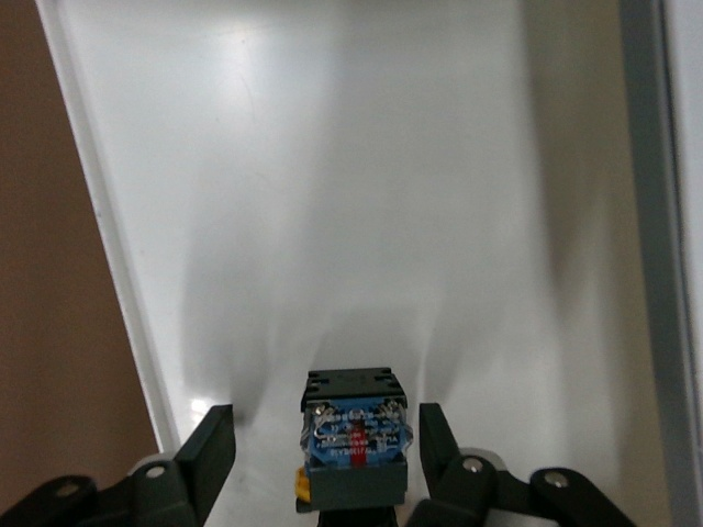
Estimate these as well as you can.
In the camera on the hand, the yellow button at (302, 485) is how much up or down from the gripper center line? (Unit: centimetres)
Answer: 0.8 down
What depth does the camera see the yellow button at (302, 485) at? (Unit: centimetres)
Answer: 13.6
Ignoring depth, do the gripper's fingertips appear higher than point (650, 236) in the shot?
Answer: no
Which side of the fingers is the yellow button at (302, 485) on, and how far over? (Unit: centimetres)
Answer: 0.6 left
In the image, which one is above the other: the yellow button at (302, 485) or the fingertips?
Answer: the fingertips
